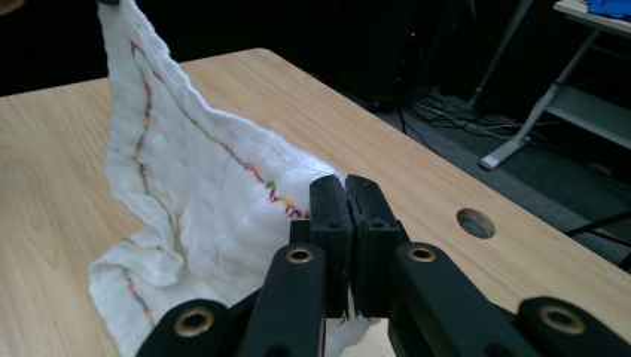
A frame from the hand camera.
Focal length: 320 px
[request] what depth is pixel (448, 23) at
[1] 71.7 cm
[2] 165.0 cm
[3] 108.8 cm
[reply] 2
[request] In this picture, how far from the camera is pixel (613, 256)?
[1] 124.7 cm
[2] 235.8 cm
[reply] 1
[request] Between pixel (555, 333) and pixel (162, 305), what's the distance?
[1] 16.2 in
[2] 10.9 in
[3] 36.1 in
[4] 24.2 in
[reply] 2
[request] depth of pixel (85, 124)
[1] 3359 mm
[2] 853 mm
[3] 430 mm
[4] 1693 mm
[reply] 3
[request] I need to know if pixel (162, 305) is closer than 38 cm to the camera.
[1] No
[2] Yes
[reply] 2
